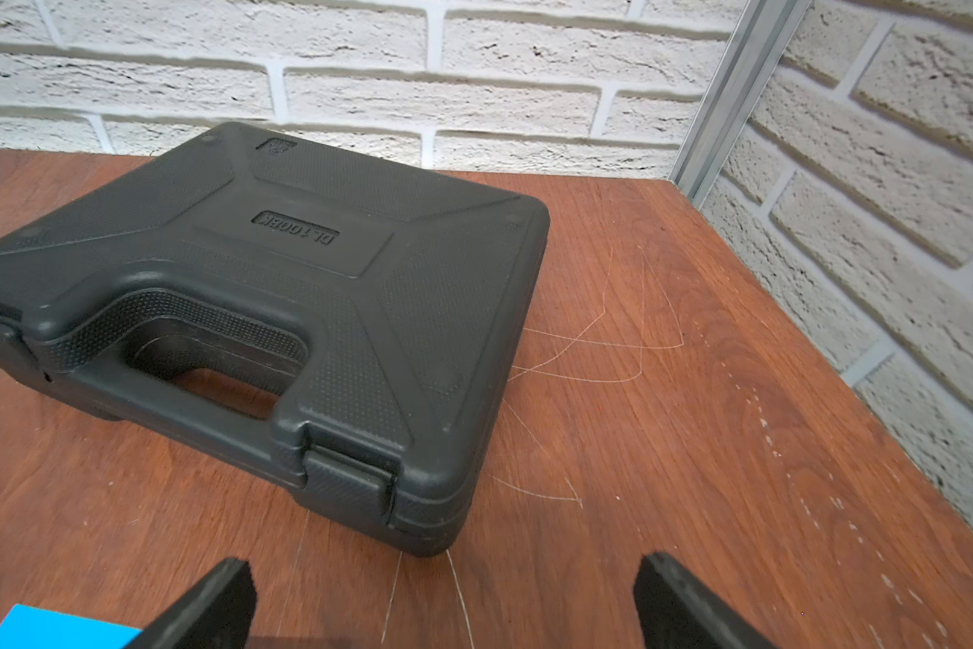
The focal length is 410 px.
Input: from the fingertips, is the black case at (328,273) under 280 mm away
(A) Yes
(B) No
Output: (A)
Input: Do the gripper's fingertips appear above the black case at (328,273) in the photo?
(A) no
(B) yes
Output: (A)
